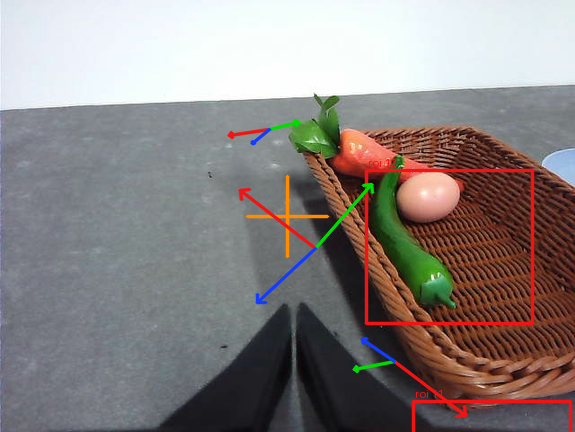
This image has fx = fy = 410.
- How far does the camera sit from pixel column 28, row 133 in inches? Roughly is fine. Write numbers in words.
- Twenty-two inches
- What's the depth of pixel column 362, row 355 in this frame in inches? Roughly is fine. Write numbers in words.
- Ten inches
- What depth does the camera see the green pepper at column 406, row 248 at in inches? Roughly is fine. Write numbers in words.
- Eleven inches
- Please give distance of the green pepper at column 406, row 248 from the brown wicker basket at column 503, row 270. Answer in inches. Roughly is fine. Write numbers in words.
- Four inches
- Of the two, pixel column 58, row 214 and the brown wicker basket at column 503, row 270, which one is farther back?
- Pixel column 58, row 214
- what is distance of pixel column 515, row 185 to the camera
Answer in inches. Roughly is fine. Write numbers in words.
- Fourteen inches
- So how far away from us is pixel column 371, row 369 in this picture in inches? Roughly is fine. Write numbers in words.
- Ten inches
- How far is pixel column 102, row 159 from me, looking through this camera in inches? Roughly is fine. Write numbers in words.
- Twenty inches
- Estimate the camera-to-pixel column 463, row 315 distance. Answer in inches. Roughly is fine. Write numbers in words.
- Eleven inches
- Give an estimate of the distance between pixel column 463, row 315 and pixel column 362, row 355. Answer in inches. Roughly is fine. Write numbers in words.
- Three inches
